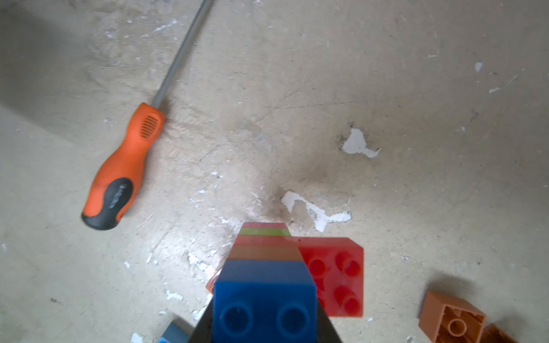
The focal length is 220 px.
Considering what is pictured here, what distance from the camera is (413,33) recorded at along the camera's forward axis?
0.627 ft

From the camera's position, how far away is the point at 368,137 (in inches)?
7.62

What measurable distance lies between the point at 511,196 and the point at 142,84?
333 millimetres

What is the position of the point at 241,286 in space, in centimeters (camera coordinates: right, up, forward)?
(-1.0, -3.2, 6.4)

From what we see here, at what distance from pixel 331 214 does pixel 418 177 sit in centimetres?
7.8

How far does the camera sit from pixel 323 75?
0.633 ft

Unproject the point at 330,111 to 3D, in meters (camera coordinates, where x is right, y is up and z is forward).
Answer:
(0.048, 0.048, 0.194)

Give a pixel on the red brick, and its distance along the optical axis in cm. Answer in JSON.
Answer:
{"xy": [338, 277], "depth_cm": 10.9}

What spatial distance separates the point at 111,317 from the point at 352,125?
0.287 m

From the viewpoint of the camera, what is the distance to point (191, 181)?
0.647 feet

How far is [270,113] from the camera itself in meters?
0.194

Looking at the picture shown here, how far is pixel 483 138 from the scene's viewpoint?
0.192m

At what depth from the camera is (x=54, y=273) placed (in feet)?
0.665

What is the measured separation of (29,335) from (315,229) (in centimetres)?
31.0

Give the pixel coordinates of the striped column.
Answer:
(264, 254)

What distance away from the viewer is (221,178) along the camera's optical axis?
0.197 m
